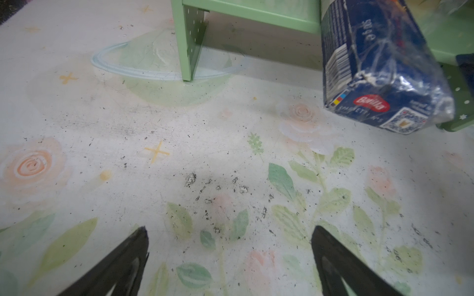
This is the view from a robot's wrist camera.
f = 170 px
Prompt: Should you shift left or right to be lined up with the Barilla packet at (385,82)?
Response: right

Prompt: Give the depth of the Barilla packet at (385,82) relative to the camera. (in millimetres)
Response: 105

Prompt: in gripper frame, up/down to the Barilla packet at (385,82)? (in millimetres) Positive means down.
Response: -73

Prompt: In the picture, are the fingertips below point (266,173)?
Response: yes

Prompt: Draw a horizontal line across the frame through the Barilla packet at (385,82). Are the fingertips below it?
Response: yes

